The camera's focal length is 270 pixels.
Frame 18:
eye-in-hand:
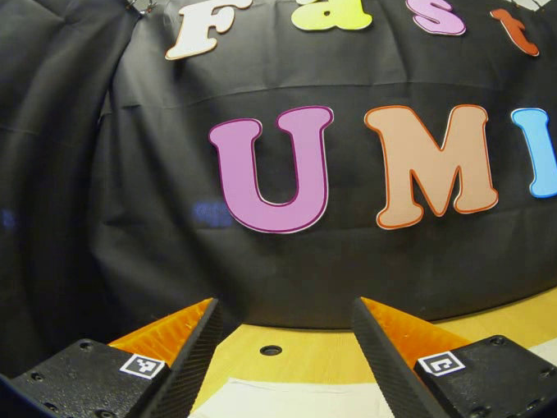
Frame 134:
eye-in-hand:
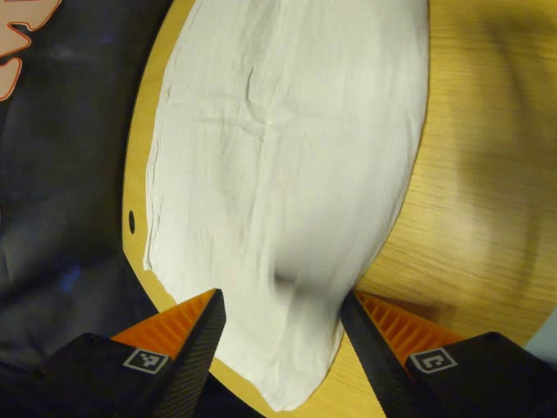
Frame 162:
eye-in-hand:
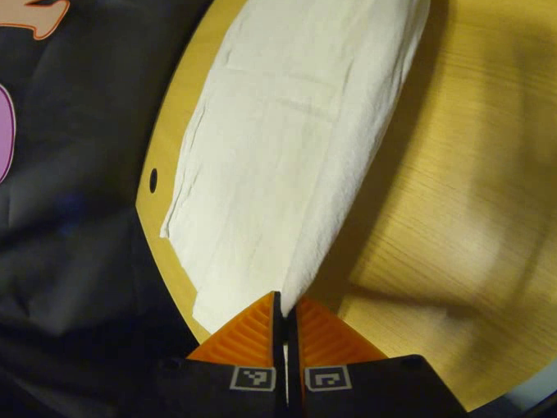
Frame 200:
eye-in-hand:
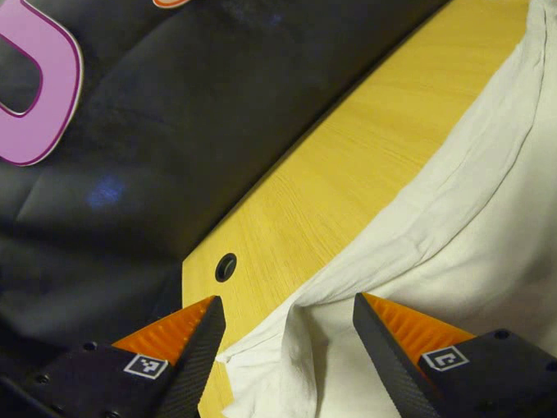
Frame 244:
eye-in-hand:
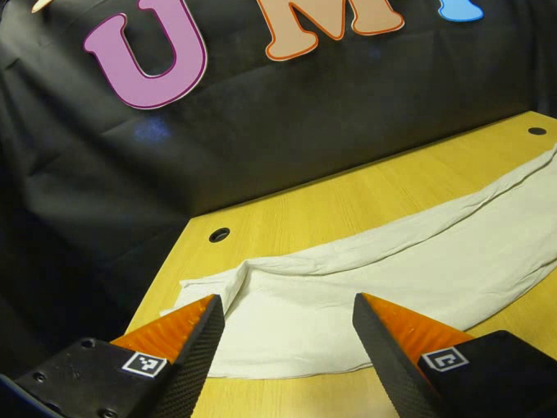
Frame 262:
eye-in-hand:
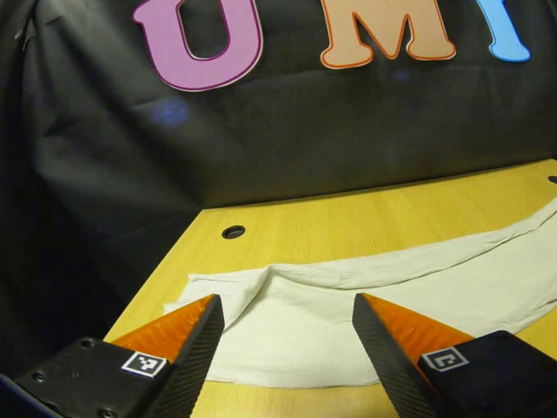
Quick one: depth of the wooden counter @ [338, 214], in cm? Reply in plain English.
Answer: It's 52.4 cm away.
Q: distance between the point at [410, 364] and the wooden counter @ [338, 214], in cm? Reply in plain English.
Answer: It's about 46.2 cm.
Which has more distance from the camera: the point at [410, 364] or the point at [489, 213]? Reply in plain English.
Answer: The point at [489, 213].
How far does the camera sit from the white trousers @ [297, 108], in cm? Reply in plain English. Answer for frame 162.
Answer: Its depth is about 18.2 cm.
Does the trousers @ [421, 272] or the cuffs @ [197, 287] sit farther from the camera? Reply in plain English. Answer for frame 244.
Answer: The cuffs is deeper.
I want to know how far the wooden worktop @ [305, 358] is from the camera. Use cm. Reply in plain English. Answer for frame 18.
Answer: I'd say 49.9 cm.
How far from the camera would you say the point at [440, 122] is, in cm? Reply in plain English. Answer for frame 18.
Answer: It's 47.9 cm away.
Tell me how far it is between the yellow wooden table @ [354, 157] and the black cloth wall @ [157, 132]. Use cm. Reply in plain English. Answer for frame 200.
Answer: The distance is about 27.3 cm.
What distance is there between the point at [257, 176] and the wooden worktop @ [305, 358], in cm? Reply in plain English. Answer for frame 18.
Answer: It's about 48.8 cm.
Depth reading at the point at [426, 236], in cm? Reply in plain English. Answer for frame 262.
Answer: It's 38.1 cm away.
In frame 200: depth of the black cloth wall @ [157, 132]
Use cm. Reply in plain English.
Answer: Maybe 33.3 cm.
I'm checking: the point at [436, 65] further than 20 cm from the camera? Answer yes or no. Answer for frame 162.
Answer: no
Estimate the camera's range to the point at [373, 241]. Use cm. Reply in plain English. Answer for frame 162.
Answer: The point at [373, 241] sits about 14.0 cm away.
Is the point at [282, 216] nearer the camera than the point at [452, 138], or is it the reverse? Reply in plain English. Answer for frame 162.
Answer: The point at [452, 138], it seems.
